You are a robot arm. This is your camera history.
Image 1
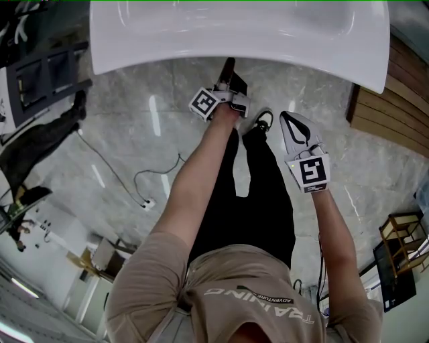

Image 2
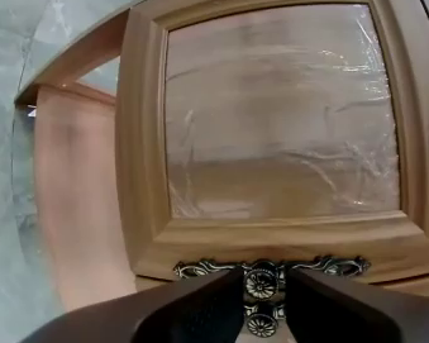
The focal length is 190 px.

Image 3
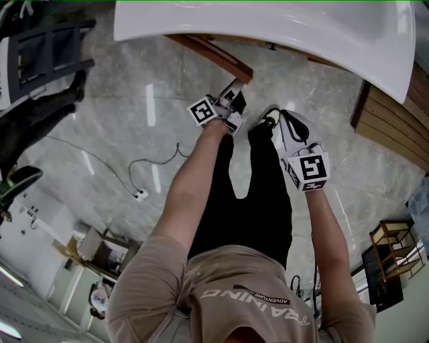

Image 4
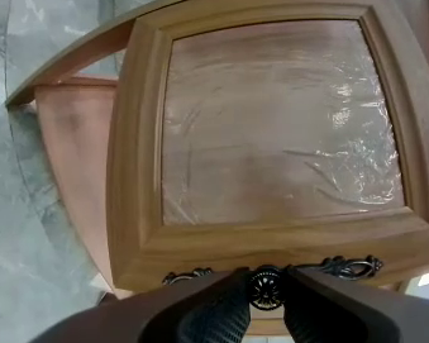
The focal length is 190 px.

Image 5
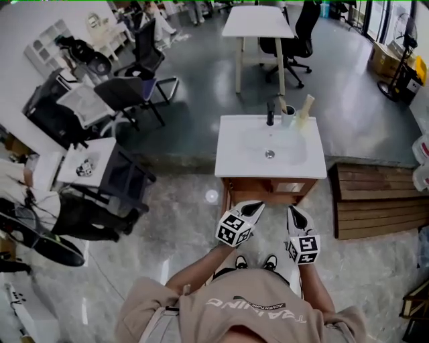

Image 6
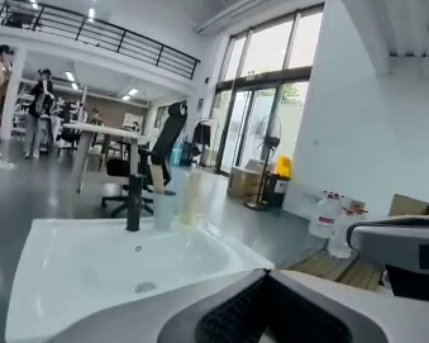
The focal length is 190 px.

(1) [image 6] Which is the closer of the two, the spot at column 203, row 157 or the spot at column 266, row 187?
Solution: spot at column 266, row 187
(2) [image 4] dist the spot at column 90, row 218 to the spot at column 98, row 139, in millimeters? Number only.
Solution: 188
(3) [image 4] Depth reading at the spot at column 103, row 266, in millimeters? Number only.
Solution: 474
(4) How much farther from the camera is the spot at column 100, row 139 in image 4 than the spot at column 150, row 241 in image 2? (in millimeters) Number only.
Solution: 285
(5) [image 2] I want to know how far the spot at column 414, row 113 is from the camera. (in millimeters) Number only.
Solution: 83
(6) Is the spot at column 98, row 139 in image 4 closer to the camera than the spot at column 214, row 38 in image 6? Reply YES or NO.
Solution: YES
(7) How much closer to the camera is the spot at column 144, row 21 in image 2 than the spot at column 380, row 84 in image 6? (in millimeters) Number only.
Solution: 1733
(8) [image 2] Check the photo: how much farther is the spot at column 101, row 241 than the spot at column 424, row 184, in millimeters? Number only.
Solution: 358
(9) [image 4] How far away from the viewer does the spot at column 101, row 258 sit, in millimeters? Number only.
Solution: 473
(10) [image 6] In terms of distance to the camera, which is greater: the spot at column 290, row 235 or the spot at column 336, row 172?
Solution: spot at column 336, row 172
